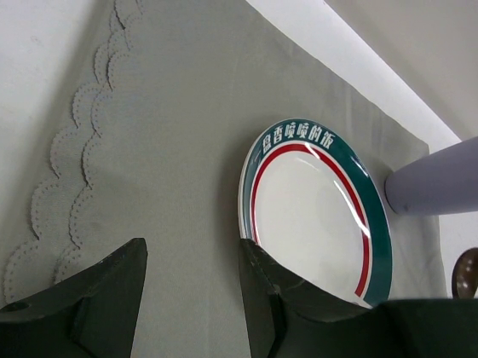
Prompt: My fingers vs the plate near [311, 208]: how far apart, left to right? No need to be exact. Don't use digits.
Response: Right: ten centimetres

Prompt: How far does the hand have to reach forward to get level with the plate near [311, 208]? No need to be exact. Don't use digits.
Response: Eleven centimetres

